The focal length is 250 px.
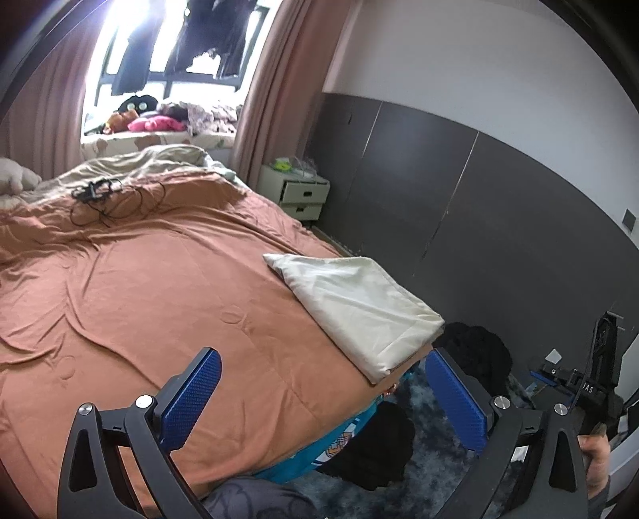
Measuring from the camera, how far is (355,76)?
1453mm

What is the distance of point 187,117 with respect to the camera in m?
1.322

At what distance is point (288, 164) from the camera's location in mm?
1681

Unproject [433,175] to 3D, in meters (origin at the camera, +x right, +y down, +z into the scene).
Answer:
(0.675, -0.610, 1.266)

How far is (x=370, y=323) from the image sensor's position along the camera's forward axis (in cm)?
52.7

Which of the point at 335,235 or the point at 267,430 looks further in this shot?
the point at 335,235

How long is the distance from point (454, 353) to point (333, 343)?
34.88 inches

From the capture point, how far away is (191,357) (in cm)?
38.2

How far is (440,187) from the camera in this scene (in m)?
1.259

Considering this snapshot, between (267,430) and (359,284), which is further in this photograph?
(359,284)

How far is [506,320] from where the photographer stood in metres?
1.099

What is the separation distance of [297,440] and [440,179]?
1.445 metres

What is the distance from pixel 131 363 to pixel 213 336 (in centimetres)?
17.7

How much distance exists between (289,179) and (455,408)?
1709 millimetres

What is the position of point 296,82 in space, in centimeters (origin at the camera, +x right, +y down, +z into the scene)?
(-19.1, -149.0, 142.9)

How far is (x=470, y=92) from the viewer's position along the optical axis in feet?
3.045

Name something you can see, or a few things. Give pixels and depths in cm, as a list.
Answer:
- rust-brown bedspread (160,300): 46.0 cm
- cream-coloured folded cloth (360,311): 54.9 cm

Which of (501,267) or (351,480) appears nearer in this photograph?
(351,480)
